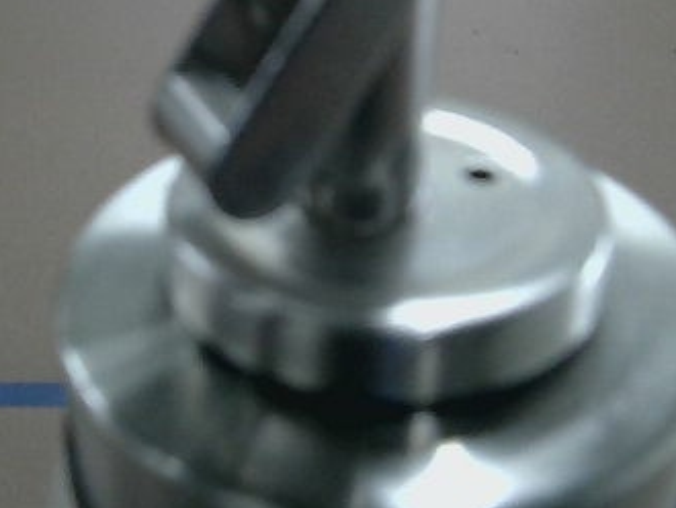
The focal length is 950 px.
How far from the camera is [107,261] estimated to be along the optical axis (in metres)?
0.09

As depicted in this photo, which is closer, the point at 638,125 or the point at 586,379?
the point at 586,379

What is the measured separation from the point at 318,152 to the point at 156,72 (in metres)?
0.41

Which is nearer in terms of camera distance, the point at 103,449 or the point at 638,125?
the point at 103,449

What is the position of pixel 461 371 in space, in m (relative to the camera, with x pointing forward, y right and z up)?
(0.071, 0.009, -0.009)

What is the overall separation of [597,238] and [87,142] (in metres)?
0.35

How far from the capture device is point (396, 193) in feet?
0.24

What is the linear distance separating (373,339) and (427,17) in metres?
0.02

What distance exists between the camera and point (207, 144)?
0.06m

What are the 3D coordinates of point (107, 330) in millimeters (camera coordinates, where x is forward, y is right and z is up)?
(79, -19, -6)

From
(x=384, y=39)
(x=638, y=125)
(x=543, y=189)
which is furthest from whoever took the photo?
(x=638, y=125)

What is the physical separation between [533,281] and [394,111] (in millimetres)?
17

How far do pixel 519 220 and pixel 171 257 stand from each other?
2.9cm

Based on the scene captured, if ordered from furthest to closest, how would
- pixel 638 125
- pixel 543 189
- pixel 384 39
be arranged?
pixel 638 125 > pixel 543 189 > pixel 384 39

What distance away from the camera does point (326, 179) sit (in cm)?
7.1

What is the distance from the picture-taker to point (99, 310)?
8.0cm

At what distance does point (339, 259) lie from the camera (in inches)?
2.88

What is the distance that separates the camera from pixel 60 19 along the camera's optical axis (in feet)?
1.66

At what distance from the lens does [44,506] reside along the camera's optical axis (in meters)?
0.25

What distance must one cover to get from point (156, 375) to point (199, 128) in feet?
0.08

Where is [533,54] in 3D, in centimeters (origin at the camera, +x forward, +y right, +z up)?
(49.2, 9.9, 10.2)

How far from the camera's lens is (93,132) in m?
0.41
